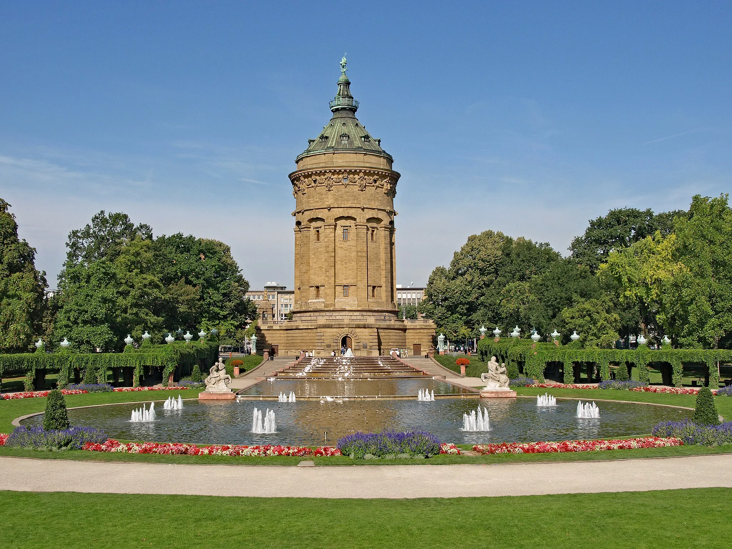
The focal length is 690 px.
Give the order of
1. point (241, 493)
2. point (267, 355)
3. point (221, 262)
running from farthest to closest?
point (221, 262) > point (267, 355) > point (241, 493)

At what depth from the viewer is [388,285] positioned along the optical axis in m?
76.5

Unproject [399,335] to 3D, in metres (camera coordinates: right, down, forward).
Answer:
(3.55, 6.52, 73.06)

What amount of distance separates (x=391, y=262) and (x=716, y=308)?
129 ft

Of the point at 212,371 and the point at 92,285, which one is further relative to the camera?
the point at 92,285

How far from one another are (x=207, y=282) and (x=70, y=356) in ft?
106

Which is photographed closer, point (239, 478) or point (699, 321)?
point (239, 478)

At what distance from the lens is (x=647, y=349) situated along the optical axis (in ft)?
139

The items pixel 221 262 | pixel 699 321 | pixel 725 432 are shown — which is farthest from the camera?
pixel 221 262

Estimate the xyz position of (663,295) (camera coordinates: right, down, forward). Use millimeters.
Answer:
(21405, 1506, 49469)

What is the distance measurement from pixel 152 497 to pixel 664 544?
9.86 m

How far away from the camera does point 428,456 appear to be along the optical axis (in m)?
18.9

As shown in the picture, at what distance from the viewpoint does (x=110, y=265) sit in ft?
170

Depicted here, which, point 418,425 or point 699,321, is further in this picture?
point 699,321

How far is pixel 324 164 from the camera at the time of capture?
242 feet

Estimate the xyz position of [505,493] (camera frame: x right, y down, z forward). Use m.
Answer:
(2.97, 4.67, 14.64)

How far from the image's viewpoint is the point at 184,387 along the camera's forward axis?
43.5m

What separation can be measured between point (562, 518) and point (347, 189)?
208 ft

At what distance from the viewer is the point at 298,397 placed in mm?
36438

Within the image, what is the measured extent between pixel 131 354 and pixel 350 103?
1772 inches

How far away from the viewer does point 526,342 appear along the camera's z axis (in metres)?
51.7

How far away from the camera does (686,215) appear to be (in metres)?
54.2

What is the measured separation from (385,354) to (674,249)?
29.7 m
